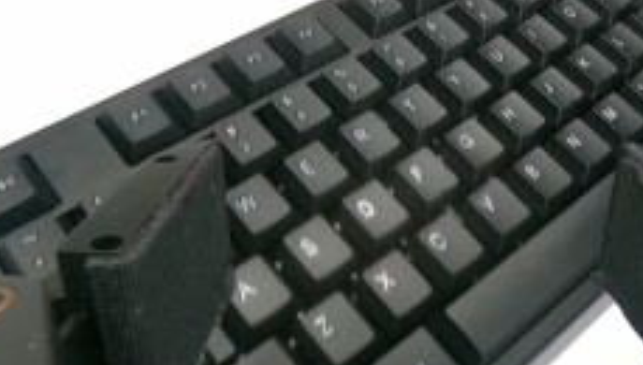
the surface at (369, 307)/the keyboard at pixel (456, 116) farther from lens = keyboard at pixel (456, 116)
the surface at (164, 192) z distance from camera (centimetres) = 9
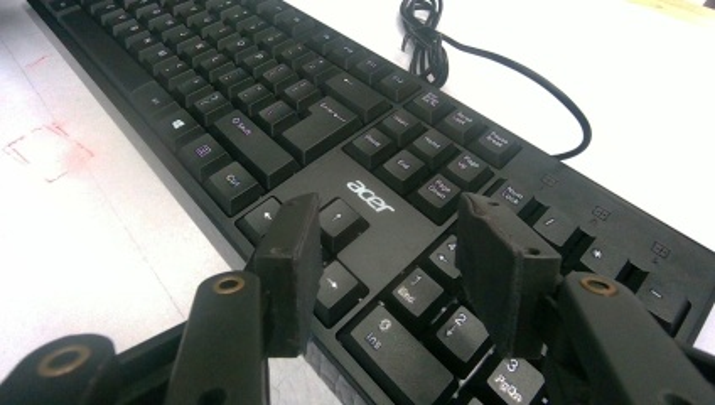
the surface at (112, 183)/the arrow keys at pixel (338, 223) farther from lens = surface at (112, 183)
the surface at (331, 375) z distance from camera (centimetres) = 12
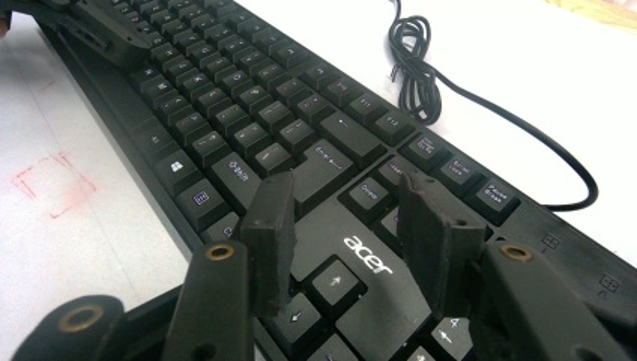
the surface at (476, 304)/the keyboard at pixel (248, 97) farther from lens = keyboard at pixel (248, 97)
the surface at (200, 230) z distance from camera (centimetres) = 14
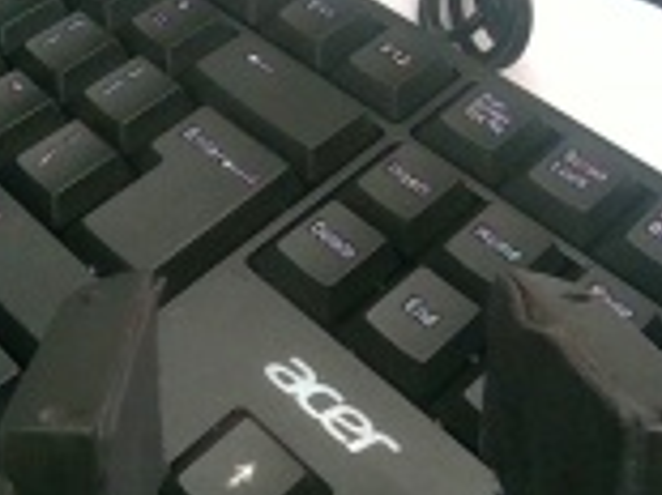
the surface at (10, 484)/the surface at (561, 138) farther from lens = surface at (561, 138)
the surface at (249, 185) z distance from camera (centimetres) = 16
